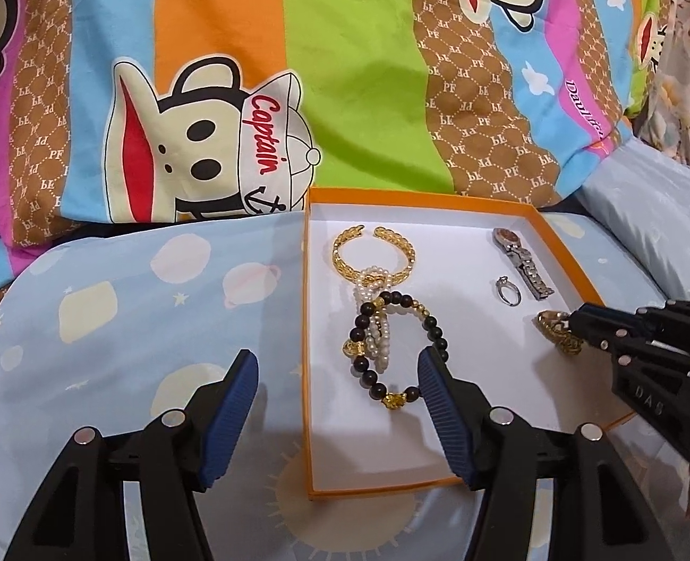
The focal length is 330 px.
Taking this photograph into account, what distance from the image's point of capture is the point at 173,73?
218 mm

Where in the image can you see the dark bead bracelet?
[391,342]

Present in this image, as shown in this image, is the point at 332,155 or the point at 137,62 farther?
the point at 332,155

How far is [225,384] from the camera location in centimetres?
9.2

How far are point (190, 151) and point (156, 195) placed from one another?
58 mm

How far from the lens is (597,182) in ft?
1.04

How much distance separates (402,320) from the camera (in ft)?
0.65

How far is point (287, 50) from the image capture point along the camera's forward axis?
25.4 centimetres

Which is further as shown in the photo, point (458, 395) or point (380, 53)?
point (380, 53)

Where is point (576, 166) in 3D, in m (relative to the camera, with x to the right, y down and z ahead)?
(0.298, -0.142, 0.323)

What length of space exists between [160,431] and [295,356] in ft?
0.36

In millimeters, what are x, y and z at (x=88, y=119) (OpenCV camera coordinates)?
(-254, -158, 220)

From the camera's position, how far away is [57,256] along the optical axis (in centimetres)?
20.8

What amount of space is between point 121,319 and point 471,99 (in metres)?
0.40

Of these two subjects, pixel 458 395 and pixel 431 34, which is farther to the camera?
pixel 431 34

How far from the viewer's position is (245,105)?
268 mm

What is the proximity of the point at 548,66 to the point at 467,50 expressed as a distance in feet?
0.60

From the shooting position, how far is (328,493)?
0.10 m
